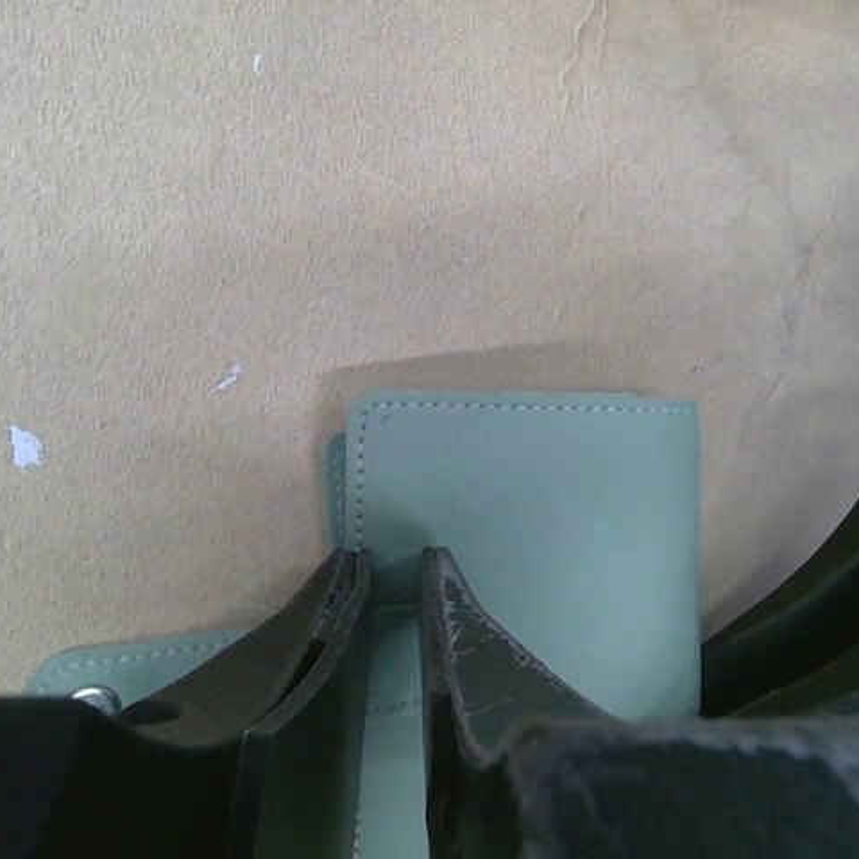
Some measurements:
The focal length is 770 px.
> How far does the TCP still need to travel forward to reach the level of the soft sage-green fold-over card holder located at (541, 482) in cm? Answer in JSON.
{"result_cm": 1.4}
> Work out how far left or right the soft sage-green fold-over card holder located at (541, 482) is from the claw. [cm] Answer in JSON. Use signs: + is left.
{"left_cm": -2.9}
